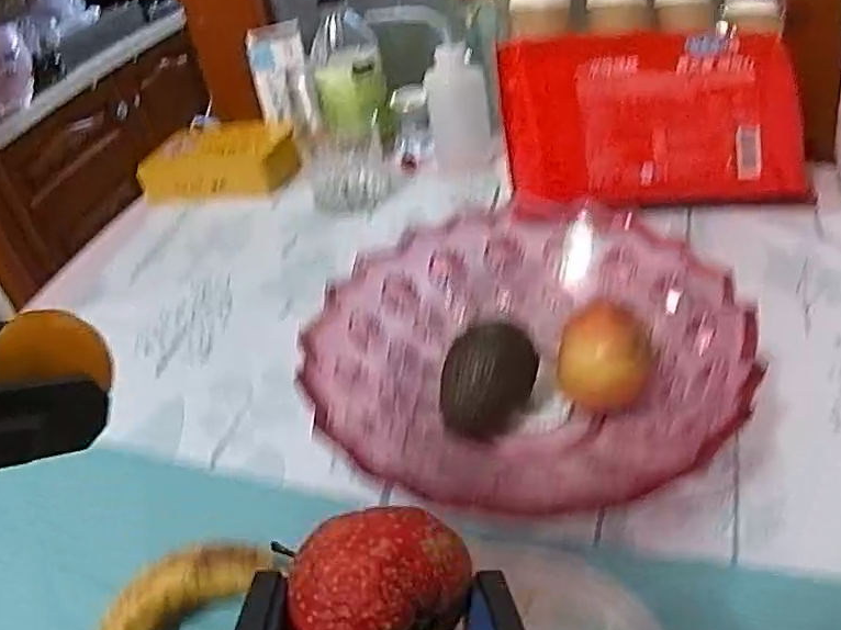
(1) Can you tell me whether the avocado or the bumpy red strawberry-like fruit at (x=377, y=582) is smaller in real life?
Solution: the bumpy red strawberry-like fruit
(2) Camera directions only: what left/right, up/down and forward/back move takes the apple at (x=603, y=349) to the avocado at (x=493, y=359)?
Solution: 61 millimeters left / 5 millimeters down / 22 millimeters forward
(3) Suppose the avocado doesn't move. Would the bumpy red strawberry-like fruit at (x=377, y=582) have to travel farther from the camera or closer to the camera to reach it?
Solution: farther
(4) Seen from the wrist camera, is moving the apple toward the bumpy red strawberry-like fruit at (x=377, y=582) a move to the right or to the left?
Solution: left
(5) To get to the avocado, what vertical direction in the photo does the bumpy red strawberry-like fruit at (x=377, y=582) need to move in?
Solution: up
